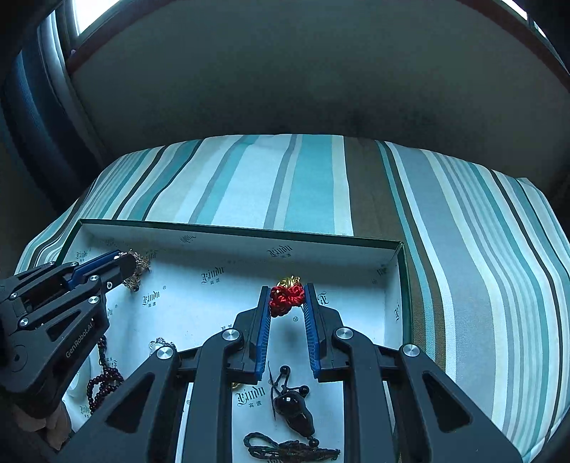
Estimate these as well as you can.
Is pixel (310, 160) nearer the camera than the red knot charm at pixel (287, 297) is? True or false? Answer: False
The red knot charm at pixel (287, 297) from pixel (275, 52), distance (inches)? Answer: 19.6 in
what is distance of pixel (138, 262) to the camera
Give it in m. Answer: 0.155 m
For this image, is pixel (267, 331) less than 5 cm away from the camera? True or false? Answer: False
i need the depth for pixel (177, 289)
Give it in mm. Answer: 152 mm
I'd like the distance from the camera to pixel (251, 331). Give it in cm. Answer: 8.2 cm
